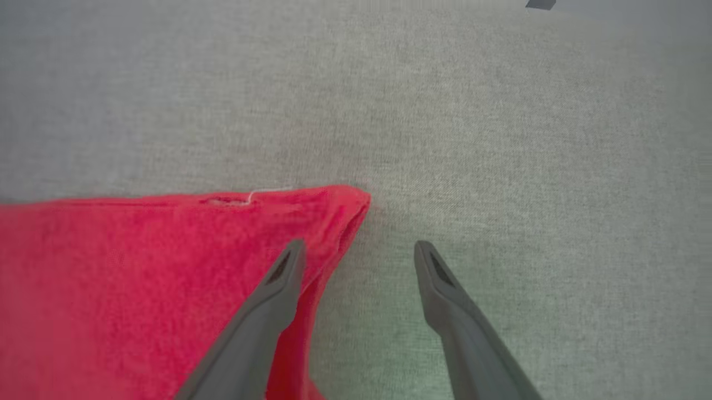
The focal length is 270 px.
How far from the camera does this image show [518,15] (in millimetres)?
192

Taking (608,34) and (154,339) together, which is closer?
(154,339)

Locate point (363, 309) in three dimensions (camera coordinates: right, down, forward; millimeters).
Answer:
(4, 52, 131)

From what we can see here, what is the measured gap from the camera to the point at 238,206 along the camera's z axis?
0.429ft

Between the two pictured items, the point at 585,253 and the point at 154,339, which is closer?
the point at 154,339

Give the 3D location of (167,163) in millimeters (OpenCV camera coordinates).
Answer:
(-98, -19, 143)

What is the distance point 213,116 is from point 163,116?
28 mm

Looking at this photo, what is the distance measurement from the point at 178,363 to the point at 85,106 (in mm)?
150

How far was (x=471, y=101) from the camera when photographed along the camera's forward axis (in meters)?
0.17

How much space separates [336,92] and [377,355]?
0.461 feet

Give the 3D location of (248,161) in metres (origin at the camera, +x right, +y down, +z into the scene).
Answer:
(-0.056, -0.020, 0.145)

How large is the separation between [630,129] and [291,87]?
0.21m

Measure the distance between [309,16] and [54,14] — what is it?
177 mm

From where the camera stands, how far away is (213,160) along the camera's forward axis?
14.5cm

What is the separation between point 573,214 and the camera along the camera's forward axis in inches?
5.90

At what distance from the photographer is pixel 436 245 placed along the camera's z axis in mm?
140

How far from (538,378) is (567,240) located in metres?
0.07

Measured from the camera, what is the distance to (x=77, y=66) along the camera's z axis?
0.16 meters

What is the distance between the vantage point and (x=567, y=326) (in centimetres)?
13.6

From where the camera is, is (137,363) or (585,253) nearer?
(137,363)

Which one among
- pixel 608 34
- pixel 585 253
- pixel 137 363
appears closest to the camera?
pixel 137 363

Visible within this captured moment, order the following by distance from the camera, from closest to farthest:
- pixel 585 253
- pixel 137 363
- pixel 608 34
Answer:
pixel 137 363
pixel 585 253
pixel 608 34

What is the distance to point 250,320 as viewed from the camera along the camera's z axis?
0.07 m
